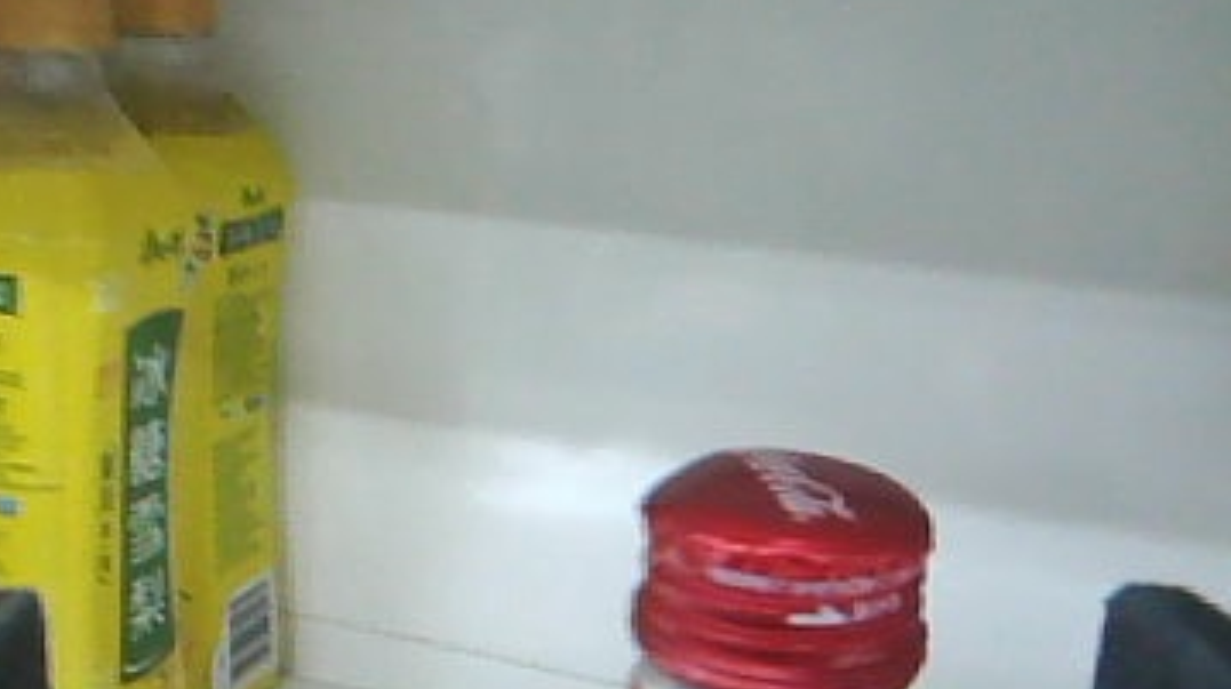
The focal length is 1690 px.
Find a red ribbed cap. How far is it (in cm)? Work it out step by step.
Pixel: (786, 560)
Edge pixels: (648, 572), (922, 591)
Apparent size = √((922 - 648)² + (591 - 572)²) = 275 px
Physical size ≈ 2.5 cm
Depth = focal length · physical size / apparent size = 1690 · 2.5 / 275 = 15.4 cm
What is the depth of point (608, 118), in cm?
46.3
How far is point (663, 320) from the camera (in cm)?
46.9
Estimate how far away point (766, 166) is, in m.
0.450
